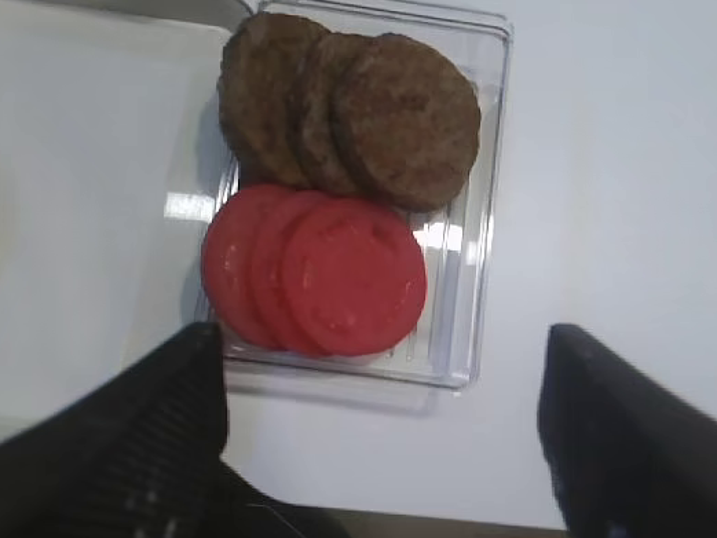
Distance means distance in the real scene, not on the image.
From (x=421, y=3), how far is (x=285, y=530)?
0.303m

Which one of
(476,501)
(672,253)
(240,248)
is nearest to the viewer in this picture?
(240,248)

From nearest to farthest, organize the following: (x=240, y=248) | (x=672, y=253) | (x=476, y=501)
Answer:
(x=240, y=248) < (x=476, y=501) < (x=672, y=253)

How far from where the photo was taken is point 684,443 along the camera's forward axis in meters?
0.078

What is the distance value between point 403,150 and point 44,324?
0.204 metres

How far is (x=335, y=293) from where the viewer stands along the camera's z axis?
32.8cm

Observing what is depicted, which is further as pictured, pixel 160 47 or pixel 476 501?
pixel 160 47

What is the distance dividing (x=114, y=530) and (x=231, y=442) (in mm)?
280

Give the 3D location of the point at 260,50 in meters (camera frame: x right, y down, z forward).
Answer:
(-0.047, -0.105, 0.321)

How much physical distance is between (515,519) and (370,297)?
135mm

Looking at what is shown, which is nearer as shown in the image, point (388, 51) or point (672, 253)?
point (388, 51)

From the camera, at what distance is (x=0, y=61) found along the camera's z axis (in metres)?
0.380

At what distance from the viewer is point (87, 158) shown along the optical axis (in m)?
0.372

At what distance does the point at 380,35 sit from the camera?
34.1cm

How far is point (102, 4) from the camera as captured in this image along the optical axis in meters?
0.384

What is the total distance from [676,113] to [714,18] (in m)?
0.072

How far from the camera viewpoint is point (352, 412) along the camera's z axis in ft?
1.162

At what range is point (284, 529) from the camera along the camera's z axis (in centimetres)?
34.3

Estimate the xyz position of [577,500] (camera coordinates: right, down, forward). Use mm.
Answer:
(33, 35, 104)

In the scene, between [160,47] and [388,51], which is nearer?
[388,51]

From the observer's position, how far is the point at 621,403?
0.289ft

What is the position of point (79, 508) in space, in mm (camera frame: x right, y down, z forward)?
(-27, 23, 69)

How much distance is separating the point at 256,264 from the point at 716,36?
0.316m
